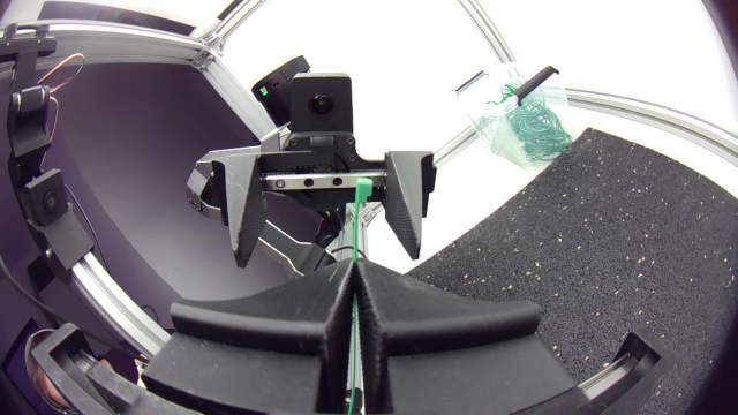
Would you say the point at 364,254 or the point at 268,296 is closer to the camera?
the point at 268,296

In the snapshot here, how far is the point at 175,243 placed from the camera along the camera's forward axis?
120.3 centimetres

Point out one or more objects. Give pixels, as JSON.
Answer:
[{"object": "tie", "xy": [354, 249]}, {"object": "transparent bin", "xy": [520, 115]}]

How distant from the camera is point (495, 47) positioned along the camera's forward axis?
2.102 feet

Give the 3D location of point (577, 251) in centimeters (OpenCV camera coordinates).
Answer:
(29.0, 7.6, 25.2)

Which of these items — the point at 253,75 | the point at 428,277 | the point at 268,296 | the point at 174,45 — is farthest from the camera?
the point at 253,75

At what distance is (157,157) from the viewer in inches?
53.80

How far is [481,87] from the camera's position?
1.947 ft

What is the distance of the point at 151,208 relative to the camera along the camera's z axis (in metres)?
1.159

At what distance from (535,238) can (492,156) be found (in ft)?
1.080

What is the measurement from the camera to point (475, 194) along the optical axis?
1.786 feet

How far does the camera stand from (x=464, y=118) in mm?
755

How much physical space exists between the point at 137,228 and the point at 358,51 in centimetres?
133.1

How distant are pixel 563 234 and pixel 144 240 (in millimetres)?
1584

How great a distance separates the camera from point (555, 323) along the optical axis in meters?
0.211

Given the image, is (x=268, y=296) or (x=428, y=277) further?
(x=428, y=277)

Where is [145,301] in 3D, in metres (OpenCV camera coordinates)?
(-1.008, 0.509, 0.860)

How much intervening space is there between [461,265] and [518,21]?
25.66 inches
